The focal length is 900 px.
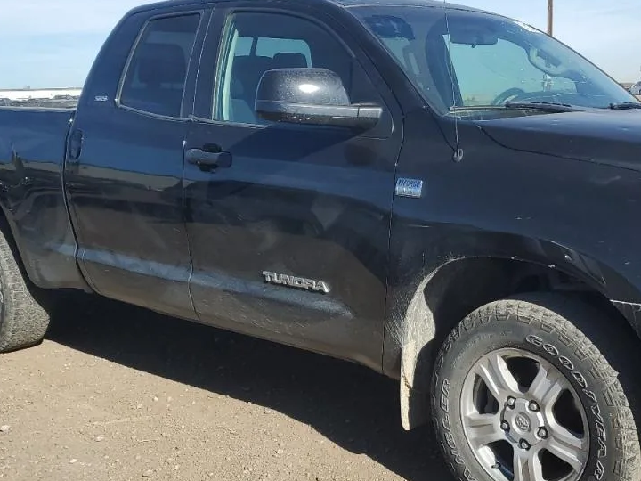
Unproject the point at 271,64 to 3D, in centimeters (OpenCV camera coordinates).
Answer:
(-22, -80, 413)

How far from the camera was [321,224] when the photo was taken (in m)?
3.65

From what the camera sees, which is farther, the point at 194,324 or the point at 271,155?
the point at 194,324

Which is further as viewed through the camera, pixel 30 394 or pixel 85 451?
pixel 30 394

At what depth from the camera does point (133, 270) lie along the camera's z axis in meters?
4.56

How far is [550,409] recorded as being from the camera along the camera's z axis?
10.0 feet

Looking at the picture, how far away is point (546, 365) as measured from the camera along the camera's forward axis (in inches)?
120

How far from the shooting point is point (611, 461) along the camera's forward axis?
2903 mm

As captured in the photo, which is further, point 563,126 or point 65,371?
point 65,371

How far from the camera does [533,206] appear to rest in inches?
119

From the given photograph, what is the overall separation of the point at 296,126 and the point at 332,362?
6.16 ft

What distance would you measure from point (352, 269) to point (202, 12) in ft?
5.39

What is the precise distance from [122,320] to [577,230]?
4212mm

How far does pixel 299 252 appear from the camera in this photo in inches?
148

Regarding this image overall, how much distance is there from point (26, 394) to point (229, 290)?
5.14 ft

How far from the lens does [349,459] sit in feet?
12.9

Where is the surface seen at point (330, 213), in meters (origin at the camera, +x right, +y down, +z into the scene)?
(0.04, -0.11, 3.62)

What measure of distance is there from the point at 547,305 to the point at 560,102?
118 centimetres

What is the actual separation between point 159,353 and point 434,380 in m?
2.65

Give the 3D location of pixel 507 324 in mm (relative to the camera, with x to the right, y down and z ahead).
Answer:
(657, 295, 3106)

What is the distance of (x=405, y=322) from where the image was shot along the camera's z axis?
3.45 meters

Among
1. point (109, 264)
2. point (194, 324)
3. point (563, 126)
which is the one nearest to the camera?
point (563, 126)

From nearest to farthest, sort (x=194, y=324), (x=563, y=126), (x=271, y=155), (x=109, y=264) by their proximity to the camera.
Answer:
1. (x=563, y=126)
2. (x=271, y=155)
3. (x=109, y=264)
4. (x=194, y=324)
